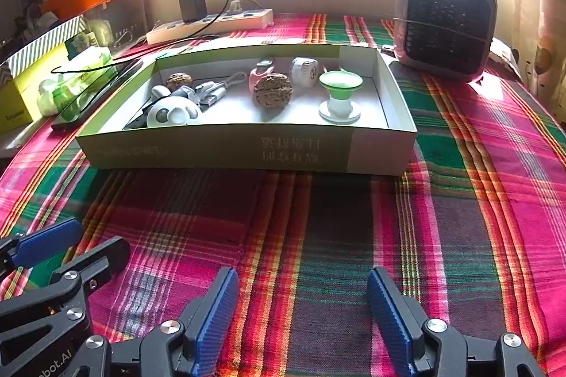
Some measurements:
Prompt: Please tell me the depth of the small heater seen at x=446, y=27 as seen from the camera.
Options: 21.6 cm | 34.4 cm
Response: 21.6 cm

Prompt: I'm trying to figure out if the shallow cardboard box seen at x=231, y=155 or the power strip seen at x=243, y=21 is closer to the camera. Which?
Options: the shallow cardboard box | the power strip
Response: the shallow cardboard box

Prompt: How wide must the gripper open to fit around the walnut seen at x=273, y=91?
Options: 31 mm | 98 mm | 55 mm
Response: 31 mm

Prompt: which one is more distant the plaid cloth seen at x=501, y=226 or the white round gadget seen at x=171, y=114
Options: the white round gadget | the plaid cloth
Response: the white round gadget

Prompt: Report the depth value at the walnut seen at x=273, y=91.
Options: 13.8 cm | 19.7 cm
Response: 19.7 cm

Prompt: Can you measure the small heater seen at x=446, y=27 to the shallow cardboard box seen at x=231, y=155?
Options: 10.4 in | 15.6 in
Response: 10.4 in

